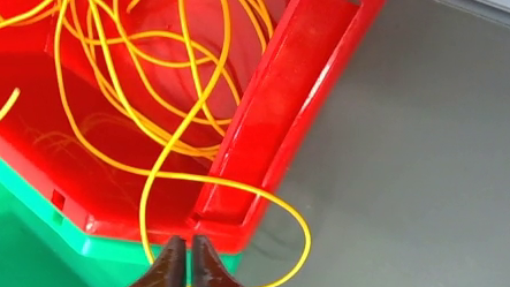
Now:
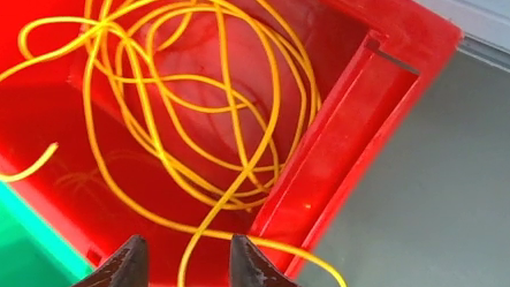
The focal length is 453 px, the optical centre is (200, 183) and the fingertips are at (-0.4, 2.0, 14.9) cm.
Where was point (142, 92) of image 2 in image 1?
[104, 47]
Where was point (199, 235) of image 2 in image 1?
[160, 177]
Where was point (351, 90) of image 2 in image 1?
[295, 24]
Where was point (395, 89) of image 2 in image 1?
[338, 21]
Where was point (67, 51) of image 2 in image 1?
[38, 13]
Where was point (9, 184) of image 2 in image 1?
out of view
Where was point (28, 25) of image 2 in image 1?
out of view
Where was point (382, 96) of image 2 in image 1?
[327, 29]
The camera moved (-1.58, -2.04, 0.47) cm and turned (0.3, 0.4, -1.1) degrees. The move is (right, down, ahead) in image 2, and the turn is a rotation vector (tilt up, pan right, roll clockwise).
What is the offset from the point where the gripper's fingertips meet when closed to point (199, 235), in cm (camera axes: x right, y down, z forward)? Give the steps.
In image 1: (160, 177)
Lens distortion: small
With the camera's turn undone = (160, 177) rotated by (-0.3, -0.4, 1.1) degrees = (157, 179)
Shift in y = 179 - 235 = -56 px
Pixels from centre = 179 - 183 = -4 px
Depth = (focal length * move down - pixels from centre * move ahead) / shift = (453 * (-2.04) - (-4) * 0.47) / (-56) = (-924.12 - (-1.88)) / (-56) = -922.24 / (-56) = 16.5 cm
Right of the camera = (x - centre x) * depth / focal length = (199 - 200) * 16.5 / 453 = 0.0 cm
Down from the camera = (y - centre y) * depth / focal length = (235 - 183) * 16.5 / 453 = 1.9 cm
From the fingertips = (right, down, depth) - fingertips = (0.0, 1.9, 16.5) - (-0.4, 2.0, 14.9) = (0.4, -0.1, 1.6) cm
Would closing now pinch that exact spot? maybe
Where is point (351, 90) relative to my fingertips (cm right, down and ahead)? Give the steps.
In image 1: (295, 24)
Lens distortion: small
With the camera's turn undone = (295, 24) rotated by (-0.3, -0.4, 1.1) degrees = (295, 29)
Shift in y = 29 - 90 = -61 px
Pixels from centre = 29 - 183 = -154 px
Depth = (focal length * move down - pixels from centre * move ahead) / shift = (453 * (-2.04) - (-154) * 0.47) / (-61) = (-924.12 - (-72.38)) / (-61) = -851.74 / (-61) = 14.0 cm
Right of the camera = (x - centre x) * depth / focal length = (351 - 200) * 14.0 / 453 = 4.7 cm
Down from the camera = (y - centre y) * depth / focal length = (90 - 183) * 14.0 / 453 = -2.9 cm
From the fingertips = (right, down, depth) - fingertips = (4.7, -2.9, 14.0) - (-0.4, 2.0, 14.9) = (5.1, -4.9, -0.9) cm
Would closing now pinch that exact spot? no
